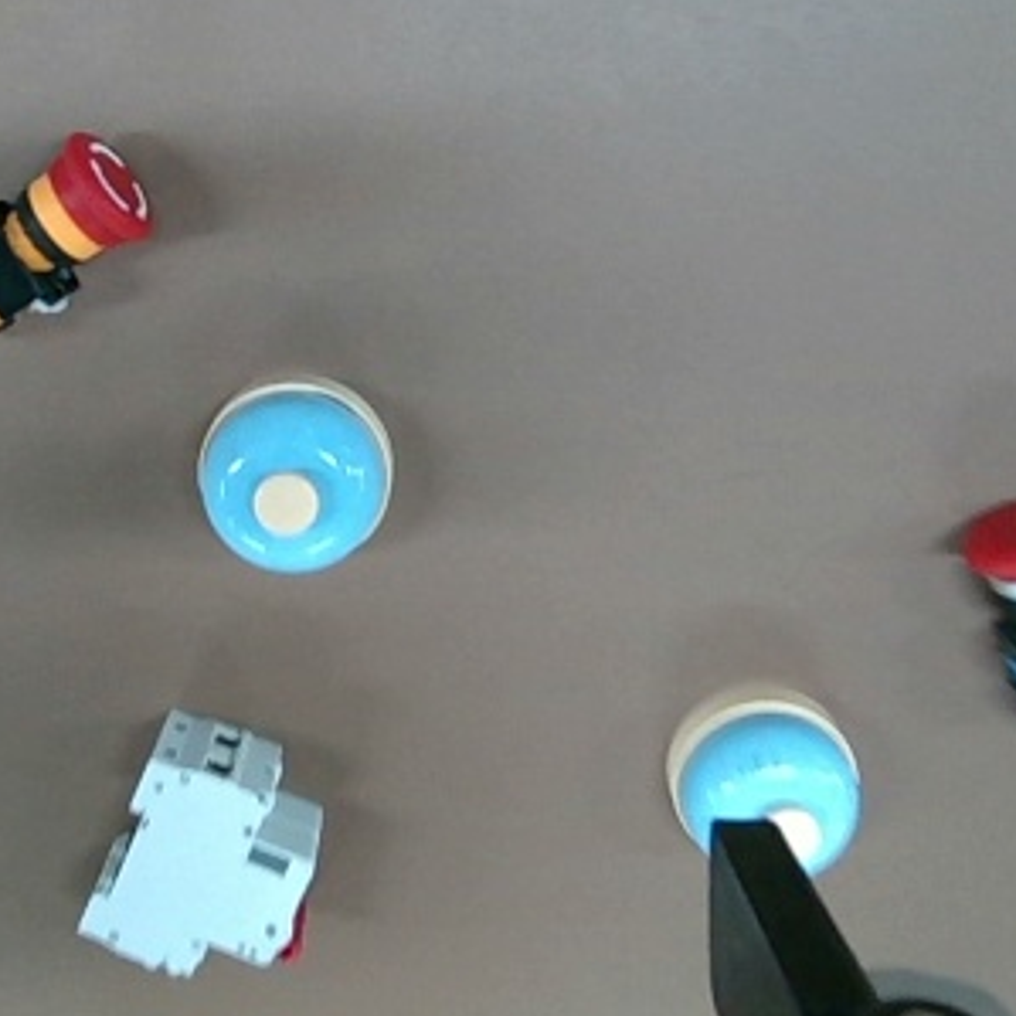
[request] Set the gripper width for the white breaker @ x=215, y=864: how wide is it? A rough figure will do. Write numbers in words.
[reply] sixty-two millimetres
